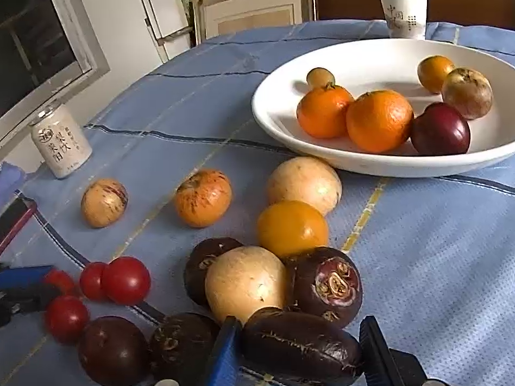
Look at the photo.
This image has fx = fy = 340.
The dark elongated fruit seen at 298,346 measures 0.02 m across.
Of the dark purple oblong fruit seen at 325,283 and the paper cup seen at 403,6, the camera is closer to the dark purple oblong fruit.
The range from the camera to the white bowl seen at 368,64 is 0.34 m.
